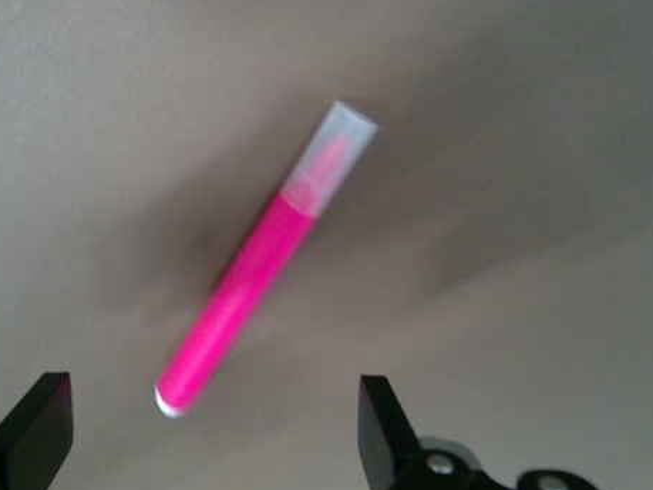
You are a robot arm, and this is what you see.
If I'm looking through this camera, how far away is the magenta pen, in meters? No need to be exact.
The magenta pen sits about 0.18m away.
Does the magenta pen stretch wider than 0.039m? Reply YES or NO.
NO.
